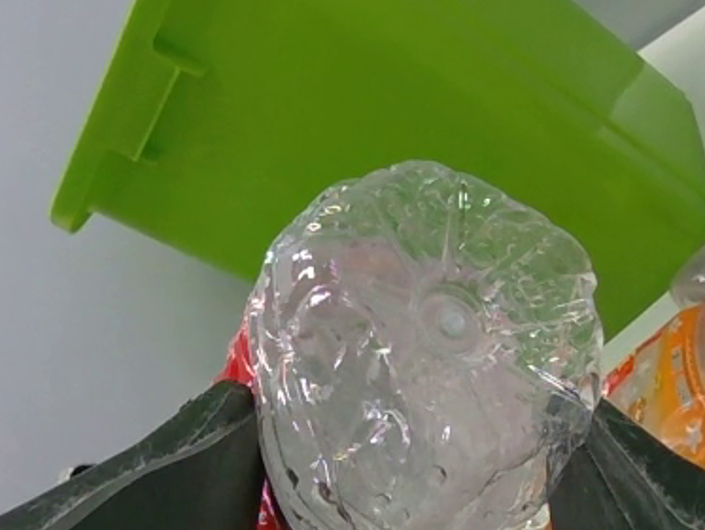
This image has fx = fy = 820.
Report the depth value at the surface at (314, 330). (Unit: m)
0.126 metres
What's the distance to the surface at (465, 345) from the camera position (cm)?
12.3 centimetres
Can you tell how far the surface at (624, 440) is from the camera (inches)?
4.3 inches
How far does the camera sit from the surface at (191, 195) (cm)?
55.1 centimetres
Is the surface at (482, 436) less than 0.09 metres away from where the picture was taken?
nope
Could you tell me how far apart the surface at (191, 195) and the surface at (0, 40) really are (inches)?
14.8 inches
